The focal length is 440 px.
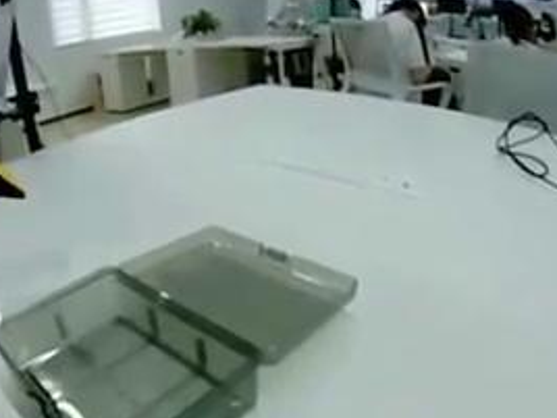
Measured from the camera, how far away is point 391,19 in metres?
1.916

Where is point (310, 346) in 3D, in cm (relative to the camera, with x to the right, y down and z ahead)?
(2.6, 10.2, 32.0)

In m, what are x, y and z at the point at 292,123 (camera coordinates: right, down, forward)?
(0.031, -0.181, 0.926)

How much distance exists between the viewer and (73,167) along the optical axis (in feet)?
2.389

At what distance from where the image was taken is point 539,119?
722 mm

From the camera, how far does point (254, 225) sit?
1.639 ft

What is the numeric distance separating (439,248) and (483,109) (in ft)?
4.737

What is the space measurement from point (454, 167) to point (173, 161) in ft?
1.530

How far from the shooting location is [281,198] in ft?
1.866

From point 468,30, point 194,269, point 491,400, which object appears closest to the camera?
point 491,400

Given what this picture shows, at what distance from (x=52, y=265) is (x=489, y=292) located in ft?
1.455

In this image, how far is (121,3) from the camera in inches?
195.71

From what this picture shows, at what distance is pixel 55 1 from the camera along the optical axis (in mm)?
4318

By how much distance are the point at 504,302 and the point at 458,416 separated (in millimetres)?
148

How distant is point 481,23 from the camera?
18.926 feet

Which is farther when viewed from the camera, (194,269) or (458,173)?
(458,173)

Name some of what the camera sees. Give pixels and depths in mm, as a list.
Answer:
- box (140,354): 305 mm

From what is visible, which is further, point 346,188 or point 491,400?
point 346,188
